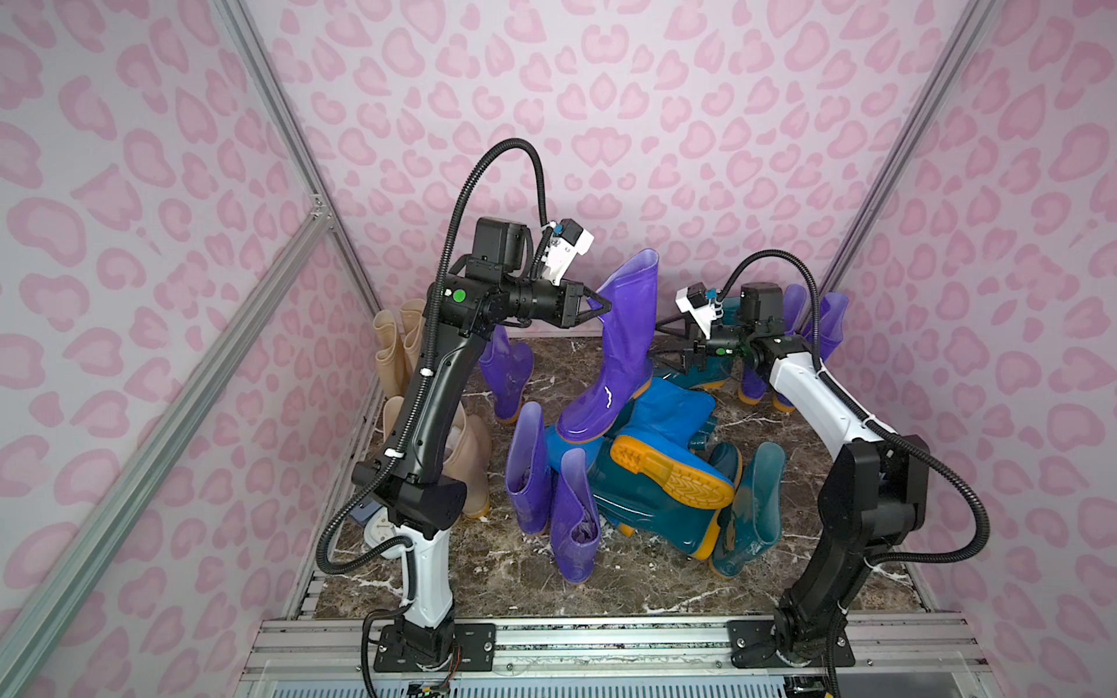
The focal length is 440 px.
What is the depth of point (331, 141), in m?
0.87
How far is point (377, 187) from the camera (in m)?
0.94
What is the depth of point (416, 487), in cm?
47.8
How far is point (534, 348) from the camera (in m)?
1.21
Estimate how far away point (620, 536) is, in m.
0.87
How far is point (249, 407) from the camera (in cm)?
76.6
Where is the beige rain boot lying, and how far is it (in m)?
(392, 405), 0.767 m
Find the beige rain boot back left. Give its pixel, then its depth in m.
(390, 356), 0.838 m
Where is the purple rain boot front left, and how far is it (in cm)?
(529, 481), 66.5 cm
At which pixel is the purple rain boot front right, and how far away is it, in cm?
(573, 503), 65.0 cm
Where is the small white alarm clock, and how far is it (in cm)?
(379, 526), 86.7 cm
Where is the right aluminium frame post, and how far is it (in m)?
(905, 159), 0.866 m
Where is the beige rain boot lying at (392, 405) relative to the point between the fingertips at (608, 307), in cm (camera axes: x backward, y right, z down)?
-9.1, -37.3, 15.9
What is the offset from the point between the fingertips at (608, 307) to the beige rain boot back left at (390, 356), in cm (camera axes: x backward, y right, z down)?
-16.3, -40.7, 7.0
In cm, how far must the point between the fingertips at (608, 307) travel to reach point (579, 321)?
6.5
